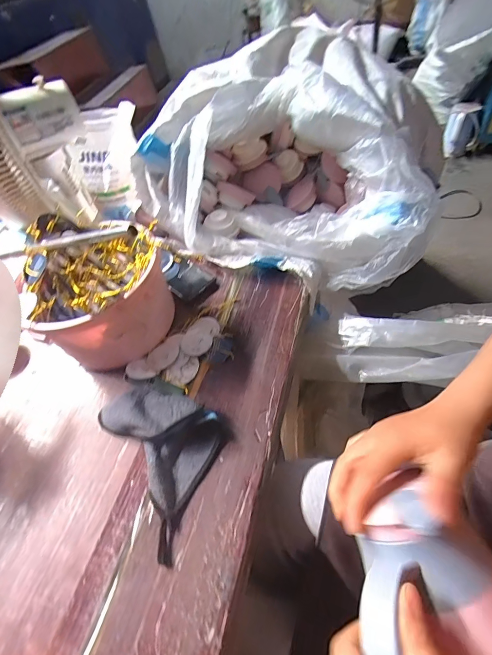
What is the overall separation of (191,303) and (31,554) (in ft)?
1.317

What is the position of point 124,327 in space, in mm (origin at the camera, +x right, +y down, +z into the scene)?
(-166, 0, 463)

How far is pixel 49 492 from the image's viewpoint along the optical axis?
0.437 meters

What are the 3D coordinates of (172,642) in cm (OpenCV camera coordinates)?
(-7.0, 30.3, 32.3)

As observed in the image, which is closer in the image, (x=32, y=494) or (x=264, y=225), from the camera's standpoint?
(x=32, y=494)

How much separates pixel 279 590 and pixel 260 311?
1.400ft

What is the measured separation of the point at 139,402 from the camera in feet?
1.493

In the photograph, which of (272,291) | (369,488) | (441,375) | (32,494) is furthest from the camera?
(272,291)

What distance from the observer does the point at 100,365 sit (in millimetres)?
517

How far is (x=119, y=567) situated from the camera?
0.368 metres

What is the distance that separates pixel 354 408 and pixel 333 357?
12.4 cm

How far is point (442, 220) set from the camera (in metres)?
1.619

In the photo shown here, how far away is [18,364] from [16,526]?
27.0cm

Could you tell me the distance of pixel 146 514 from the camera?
0.400m

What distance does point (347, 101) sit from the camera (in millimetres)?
530

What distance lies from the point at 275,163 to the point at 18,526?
76.3 centimetres

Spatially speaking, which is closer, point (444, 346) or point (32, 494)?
point (32, 494)

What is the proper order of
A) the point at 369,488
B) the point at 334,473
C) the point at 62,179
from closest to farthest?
the point at 369,488, the point at 334,473, the point at 62,179

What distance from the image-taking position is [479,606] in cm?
22.7

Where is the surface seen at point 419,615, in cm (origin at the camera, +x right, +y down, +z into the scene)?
(10.6, 17.7, 20.7)

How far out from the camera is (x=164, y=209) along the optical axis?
0.646 metres

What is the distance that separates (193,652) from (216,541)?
8.9cm

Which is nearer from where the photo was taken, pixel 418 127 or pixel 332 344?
pixel 332 344
